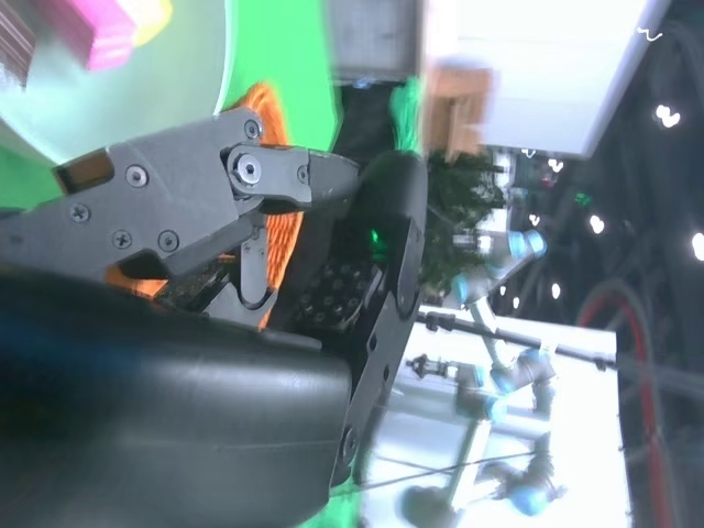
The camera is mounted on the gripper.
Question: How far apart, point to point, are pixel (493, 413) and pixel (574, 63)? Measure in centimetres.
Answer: 192.5cm.

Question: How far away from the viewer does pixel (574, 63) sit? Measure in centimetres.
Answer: 225.1cm.

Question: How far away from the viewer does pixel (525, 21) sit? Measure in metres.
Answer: 2.138m.

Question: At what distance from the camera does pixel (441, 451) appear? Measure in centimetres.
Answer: 178.7cm.

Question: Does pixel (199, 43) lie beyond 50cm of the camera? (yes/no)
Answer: No.

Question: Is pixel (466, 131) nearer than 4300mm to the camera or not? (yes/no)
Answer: Yes.

